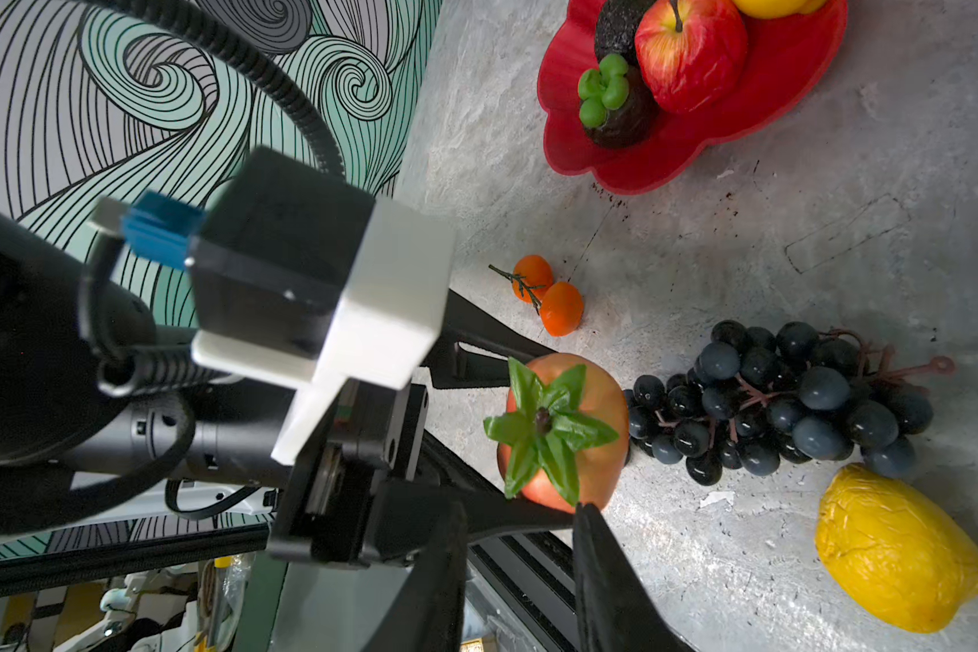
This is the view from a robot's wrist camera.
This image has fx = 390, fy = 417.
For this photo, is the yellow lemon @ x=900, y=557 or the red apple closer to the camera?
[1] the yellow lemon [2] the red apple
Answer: [1]
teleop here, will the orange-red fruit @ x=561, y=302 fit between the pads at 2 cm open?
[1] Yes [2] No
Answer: [2]
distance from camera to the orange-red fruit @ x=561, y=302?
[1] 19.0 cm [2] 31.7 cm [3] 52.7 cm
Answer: [2]
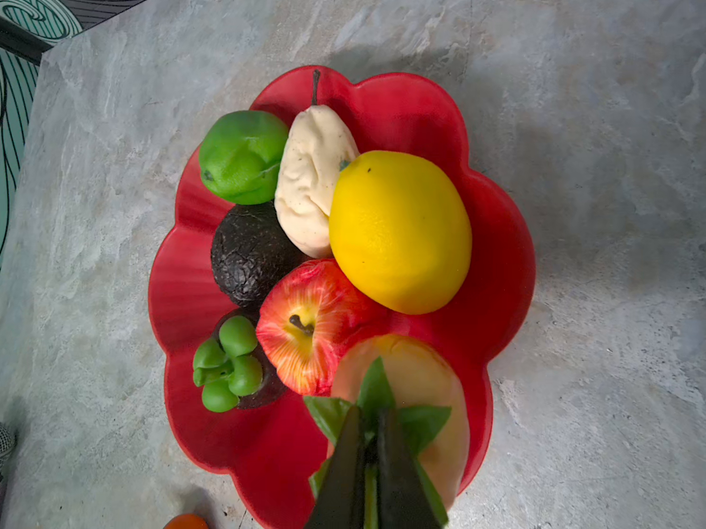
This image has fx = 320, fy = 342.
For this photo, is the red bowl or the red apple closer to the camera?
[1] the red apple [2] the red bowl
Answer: [1]
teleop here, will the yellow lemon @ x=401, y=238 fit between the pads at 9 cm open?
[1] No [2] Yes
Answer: [2]
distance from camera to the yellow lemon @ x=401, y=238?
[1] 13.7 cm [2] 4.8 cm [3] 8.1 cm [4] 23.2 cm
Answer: [1]
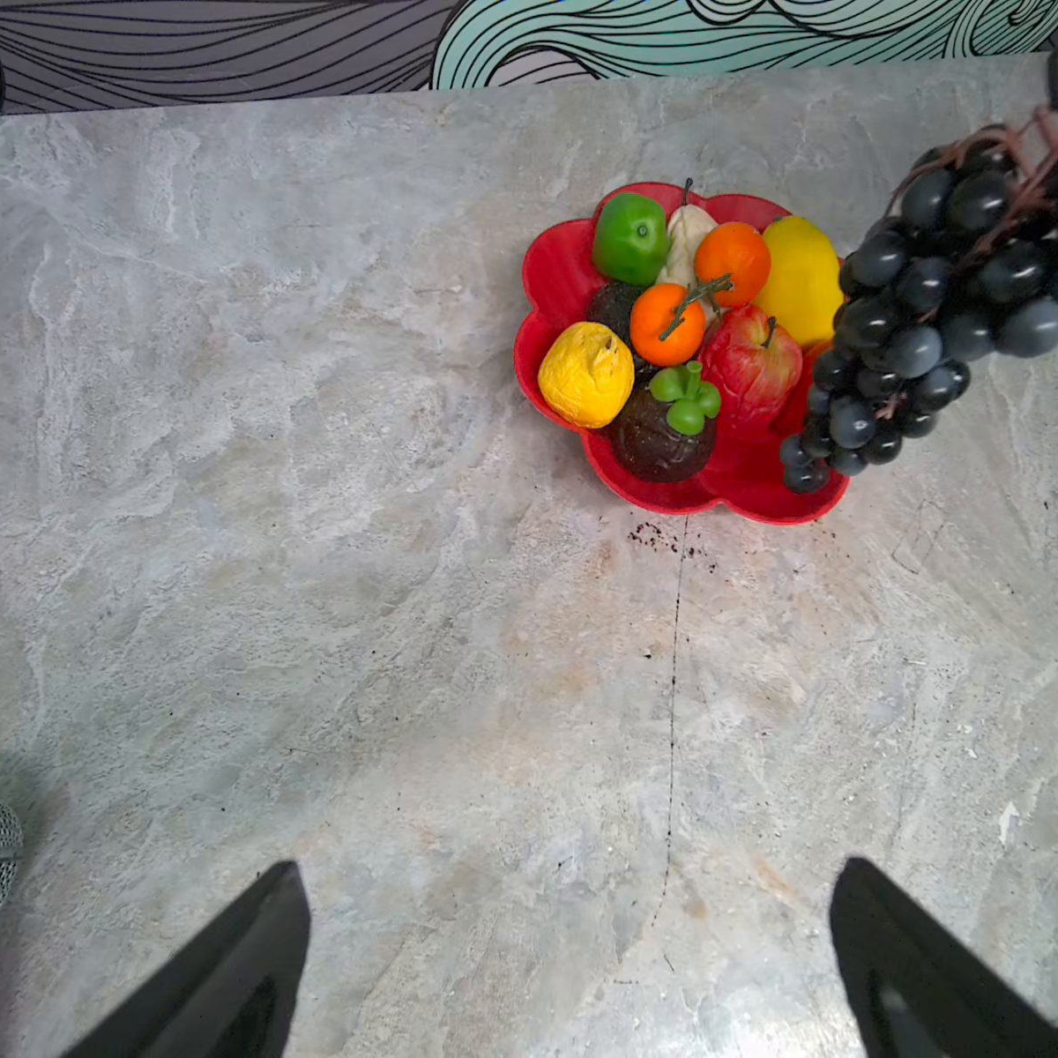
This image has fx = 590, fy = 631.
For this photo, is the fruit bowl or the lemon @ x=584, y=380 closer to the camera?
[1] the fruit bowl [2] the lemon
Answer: [2]
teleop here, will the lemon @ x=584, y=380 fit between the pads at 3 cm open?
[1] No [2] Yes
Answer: [1]
